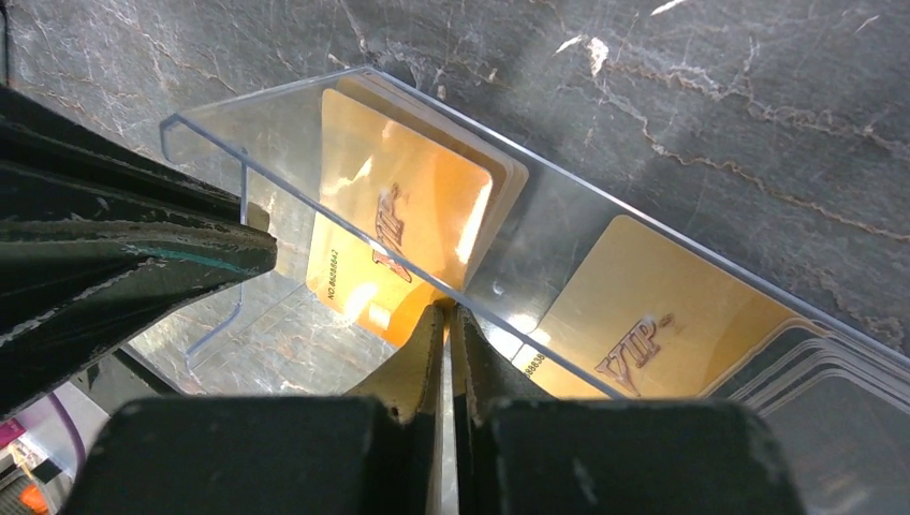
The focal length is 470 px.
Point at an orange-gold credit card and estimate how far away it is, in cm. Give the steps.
Pixel: (655, 321)
Opposite edges: (576, 270), (733, 369)
Apparent size = √((733 − 576)² + (369 − 270)²) = 186 px
Physical size ≈ 4.9 cm
Distance from the camera = focal length × physical size / apparent size = 470 × 4.9 / 186 = 12.4 cm
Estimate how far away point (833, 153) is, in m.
0.096
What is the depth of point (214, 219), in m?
0.115
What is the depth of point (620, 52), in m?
0.104
